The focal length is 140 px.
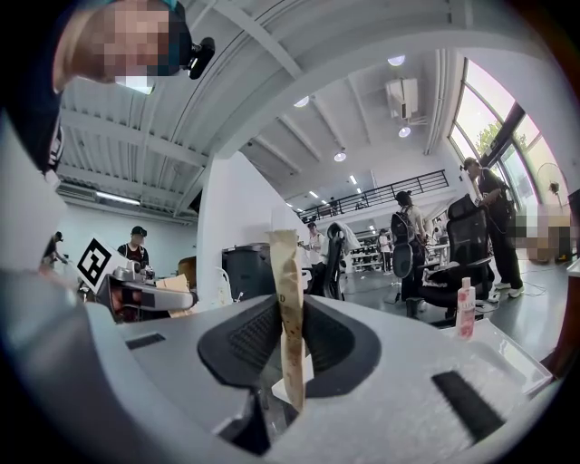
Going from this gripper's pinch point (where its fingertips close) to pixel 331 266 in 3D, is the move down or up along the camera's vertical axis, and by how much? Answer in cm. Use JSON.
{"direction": "down", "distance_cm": 28.6}

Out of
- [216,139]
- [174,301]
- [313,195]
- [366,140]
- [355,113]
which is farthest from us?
[313,195]

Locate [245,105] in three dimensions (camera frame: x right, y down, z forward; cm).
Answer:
(-53.9, -142.9, 123.4)

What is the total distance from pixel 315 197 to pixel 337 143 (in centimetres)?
316.5

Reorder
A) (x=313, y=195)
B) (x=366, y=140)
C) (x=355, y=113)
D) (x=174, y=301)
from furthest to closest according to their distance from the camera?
(x=313, y=195), (x=366, y=140), (x=355, y=113), (x=174, y=301)

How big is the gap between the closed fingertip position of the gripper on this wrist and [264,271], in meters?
1.369

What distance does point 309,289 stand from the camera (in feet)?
4.135

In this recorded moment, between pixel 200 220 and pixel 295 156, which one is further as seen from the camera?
pixel 295 156

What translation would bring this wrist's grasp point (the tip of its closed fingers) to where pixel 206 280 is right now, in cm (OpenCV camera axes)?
(-92.3, 52.7, 119.2)

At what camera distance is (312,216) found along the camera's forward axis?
743.9 centimetres

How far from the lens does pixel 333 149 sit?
19.481ft

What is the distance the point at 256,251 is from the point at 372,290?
2610mm

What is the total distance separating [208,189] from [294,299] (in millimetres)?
1821

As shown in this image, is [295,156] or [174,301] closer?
[174,301]

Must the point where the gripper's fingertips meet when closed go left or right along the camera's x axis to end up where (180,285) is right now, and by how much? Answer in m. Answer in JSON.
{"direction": "left", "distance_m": 0.170}

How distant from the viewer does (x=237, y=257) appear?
139.7 cm

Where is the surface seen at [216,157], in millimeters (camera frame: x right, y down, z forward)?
(-1055, -990, 1655)

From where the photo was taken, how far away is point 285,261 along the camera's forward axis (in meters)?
0.100

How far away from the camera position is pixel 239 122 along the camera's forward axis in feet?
4.324

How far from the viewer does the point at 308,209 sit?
7672 millimetres

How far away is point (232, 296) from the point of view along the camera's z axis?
1343 mm

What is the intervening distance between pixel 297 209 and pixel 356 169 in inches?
159.60

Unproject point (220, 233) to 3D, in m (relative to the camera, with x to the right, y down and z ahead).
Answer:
(-0.853, 0.070, 1.543)

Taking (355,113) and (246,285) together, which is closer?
(246,285)

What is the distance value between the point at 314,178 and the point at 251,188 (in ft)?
15.533

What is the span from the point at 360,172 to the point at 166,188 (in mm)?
7110

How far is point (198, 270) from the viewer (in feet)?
4.406
